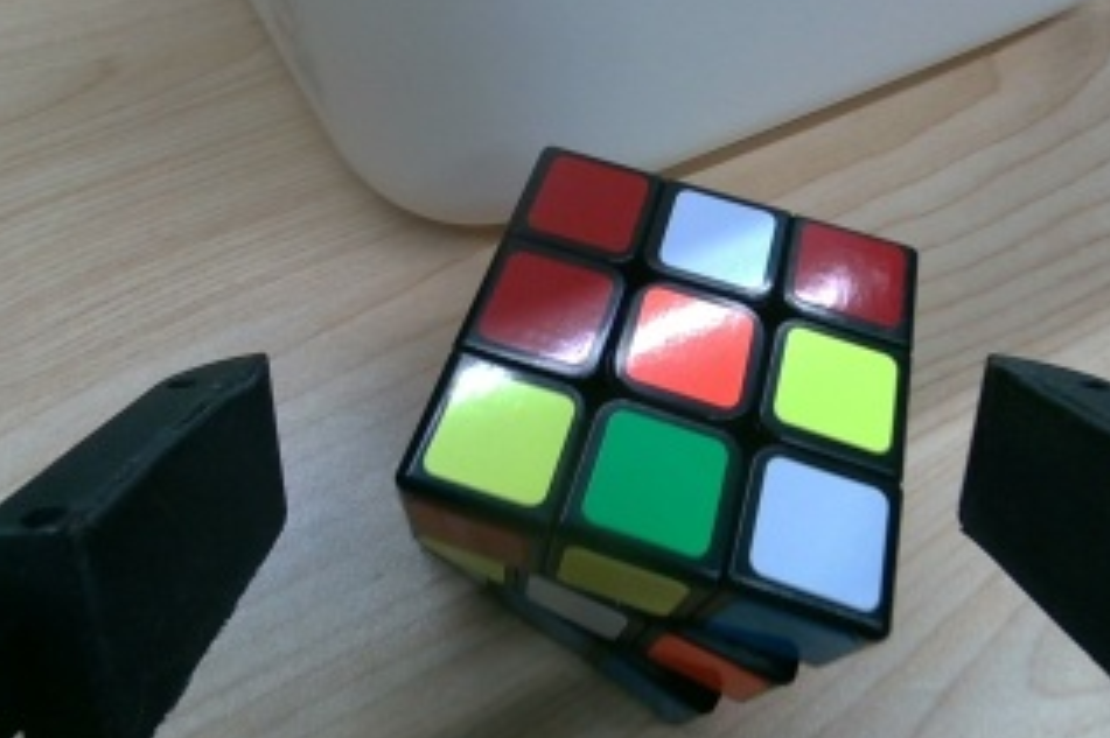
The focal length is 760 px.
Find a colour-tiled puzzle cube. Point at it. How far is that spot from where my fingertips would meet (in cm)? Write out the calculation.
Where the fingertips would meet: at (608, 394), depth: about 11.4 cm
Colour-tiled puzzle cube: at (653, 466), depth: about 8.7 cm
Forward = object depth - fingertip depth = 8.7 - 11.4 = -2.7 cm
Right of the fingertips: about 0.3 cm
Down from the fingertips: about 0.7 cm
Distance = sqrt(forward^2 + right^2 + down^2) = sqrt((-2.7)^2 + 0.3^2 + 0.7^2) = 2.8 cm
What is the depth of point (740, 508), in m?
0.09
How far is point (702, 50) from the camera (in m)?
0.14
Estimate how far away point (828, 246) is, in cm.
10.7
